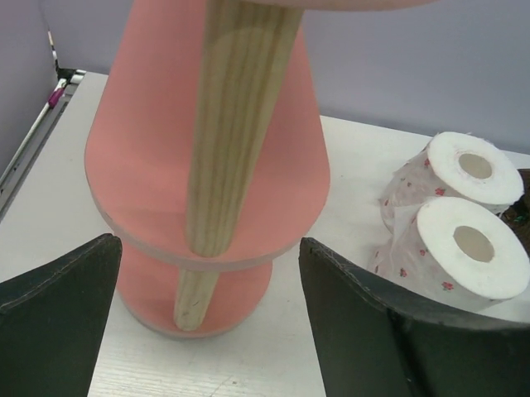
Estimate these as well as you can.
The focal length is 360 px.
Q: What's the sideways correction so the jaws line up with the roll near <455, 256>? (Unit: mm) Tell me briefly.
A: Measured left/right from the fingertips, the roll near <455, 256> sits 224 millimetres right.
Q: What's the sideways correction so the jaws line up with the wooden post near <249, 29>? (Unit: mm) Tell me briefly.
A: Measured left/right from the fingertips, the wooden post near <249, 29> sits 13 millimetres right.
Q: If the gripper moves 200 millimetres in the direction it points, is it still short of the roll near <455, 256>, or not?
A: No
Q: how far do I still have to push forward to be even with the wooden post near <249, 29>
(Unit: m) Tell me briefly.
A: The gripper's remaining advance to be level with the wooden post near <249, 29> is 0.020 metres.
